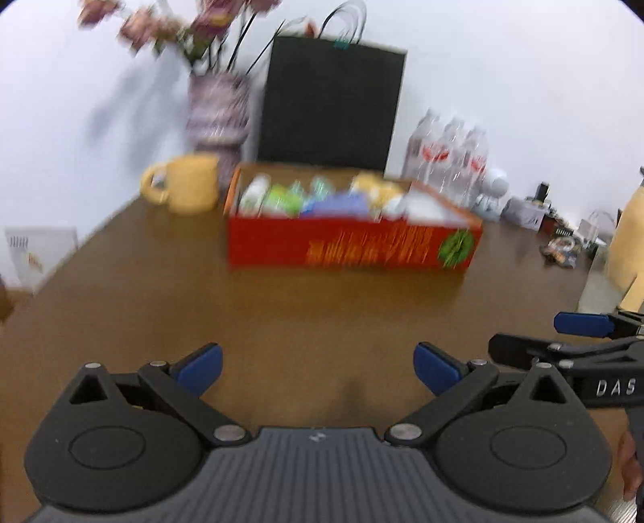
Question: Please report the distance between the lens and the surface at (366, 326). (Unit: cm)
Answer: approximately 27.8 cm

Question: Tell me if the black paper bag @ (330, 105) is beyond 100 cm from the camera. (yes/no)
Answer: no

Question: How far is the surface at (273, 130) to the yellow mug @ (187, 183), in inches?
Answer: approximately 7.7 in

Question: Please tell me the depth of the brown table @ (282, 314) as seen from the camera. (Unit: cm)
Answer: approximately 27.7 cm

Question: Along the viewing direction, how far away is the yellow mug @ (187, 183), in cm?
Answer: approximately 43.0 cm

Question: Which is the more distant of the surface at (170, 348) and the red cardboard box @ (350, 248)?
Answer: the red cardboard box @ (350, 248)

